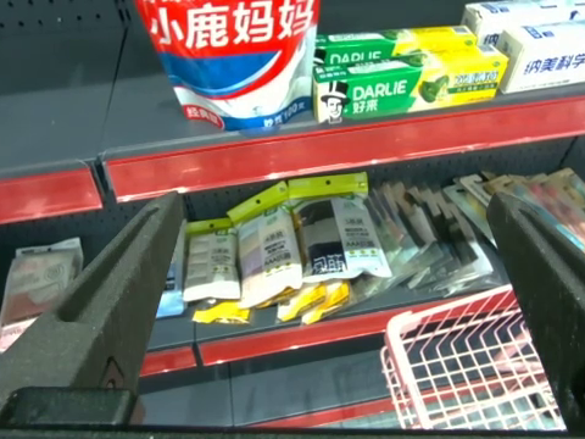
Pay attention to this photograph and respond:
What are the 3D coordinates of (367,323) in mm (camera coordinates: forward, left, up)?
(659, -125, -173)

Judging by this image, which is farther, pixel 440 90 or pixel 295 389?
pixel 295 389

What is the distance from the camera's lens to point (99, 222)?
2.579ft

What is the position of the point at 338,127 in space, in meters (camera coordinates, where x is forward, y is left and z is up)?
(0.363, -0.042, 0.084)

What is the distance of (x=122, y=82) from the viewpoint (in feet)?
1.453

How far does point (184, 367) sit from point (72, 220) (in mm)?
362

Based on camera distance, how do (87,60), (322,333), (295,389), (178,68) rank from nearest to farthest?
(178,68) → (87,60) → (322,333) → (295,389)

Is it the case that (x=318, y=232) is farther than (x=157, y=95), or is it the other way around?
(x=318, y=232)

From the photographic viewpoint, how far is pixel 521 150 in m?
0.832

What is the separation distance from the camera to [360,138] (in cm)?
36.6

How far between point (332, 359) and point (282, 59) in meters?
0.818

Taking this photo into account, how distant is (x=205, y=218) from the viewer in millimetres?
809

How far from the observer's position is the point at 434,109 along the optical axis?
0.373 meters

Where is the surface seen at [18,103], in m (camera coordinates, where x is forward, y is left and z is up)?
(0.429, 0.289, 0.123)

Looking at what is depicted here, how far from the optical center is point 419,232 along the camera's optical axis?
698 mm

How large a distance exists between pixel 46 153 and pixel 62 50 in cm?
20.6

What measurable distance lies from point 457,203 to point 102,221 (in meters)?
0.691

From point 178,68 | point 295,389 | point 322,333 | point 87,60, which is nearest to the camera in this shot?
point 178,68

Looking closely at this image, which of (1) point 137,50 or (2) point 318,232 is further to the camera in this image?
(2) point 318,232

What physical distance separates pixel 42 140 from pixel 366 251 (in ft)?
1.484

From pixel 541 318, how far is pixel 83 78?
0.498 meters

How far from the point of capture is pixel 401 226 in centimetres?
71.1

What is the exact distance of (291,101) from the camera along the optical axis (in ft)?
1.183
